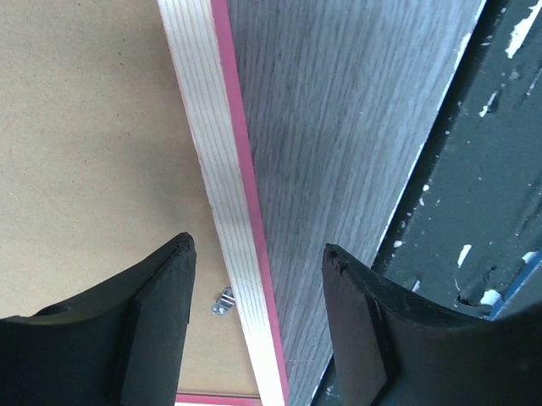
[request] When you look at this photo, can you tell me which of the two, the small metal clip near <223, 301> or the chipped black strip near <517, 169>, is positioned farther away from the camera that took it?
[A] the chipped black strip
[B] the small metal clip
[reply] [B]
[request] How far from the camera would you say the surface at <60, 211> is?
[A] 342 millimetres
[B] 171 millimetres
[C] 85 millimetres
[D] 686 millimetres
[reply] [B]
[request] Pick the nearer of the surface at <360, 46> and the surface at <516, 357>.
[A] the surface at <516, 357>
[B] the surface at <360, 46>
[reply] [A]
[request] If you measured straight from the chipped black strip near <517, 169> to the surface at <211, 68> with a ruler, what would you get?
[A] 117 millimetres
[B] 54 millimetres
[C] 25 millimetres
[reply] [A]
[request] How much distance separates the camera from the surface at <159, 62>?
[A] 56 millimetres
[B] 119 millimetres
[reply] [B]
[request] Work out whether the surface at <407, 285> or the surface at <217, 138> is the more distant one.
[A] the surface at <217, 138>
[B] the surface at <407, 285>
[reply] [B]
